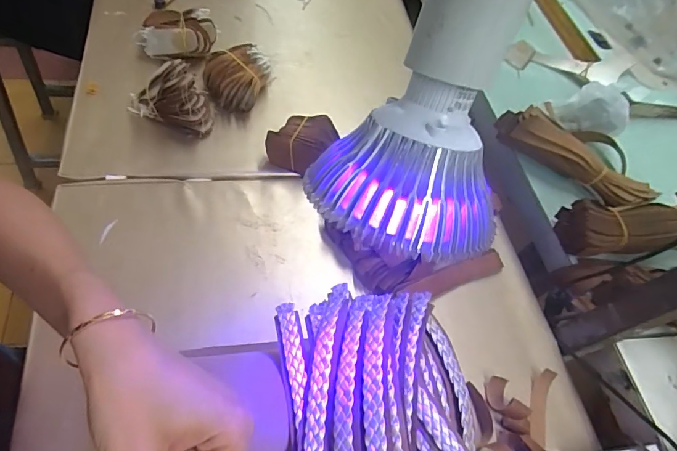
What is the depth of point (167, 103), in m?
0.513
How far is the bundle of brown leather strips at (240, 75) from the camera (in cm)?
58.4
